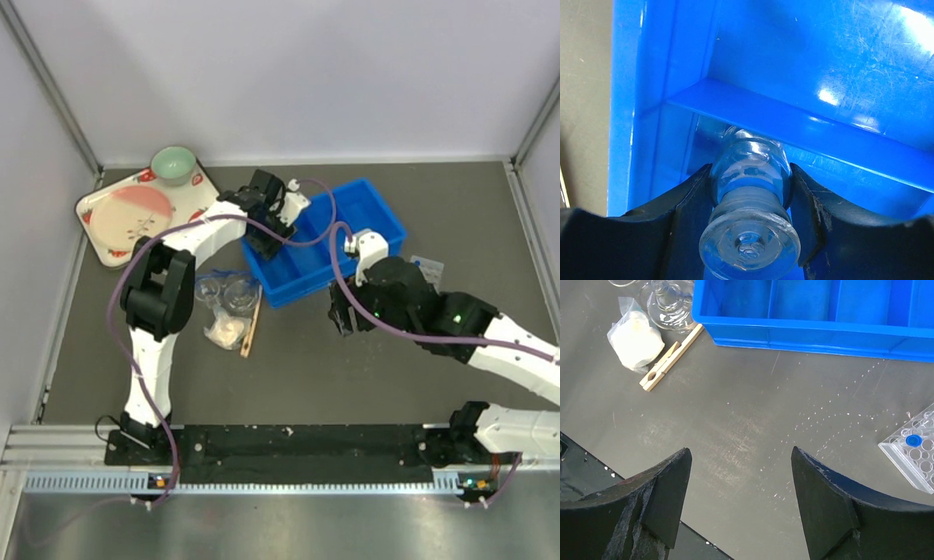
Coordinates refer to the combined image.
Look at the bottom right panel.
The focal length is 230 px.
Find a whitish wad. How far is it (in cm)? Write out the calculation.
Location: (634, 332)
Edges: (614, 349), (650, 321)
Size in the image = √((650 - 614)² + (349 - 321)²) = 46 px
True size ≈ 6.9 cm
Distance from the camera = focal length · true size / size in the image = 230 · 6.9 / 46 = 34.5 cm
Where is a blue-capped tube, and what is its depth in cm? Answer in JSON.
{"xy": [911, 440], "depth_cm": 23.8}
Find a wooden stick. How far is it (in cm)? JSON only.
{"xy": [671, 357], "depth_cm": 35.4}
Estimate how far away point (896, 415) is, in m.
0.318
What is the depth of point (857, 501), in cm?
6.8
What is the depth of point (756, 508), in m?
0.336
